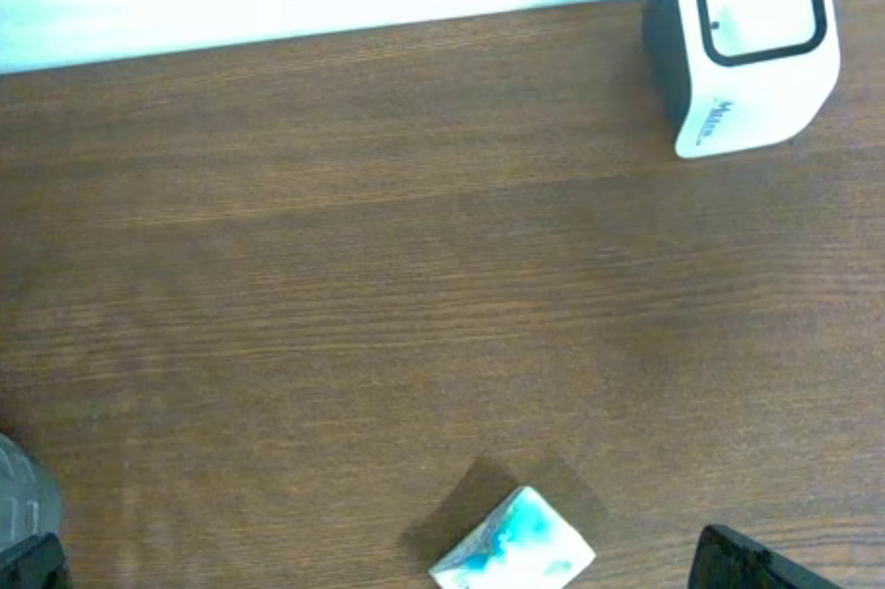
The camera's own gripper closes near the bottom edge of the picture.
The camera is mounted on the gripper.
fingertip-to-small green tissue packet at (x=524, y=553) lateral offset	7.4 cm right
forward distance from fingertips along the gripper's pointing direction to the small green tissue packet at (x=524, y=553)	18.1 cm
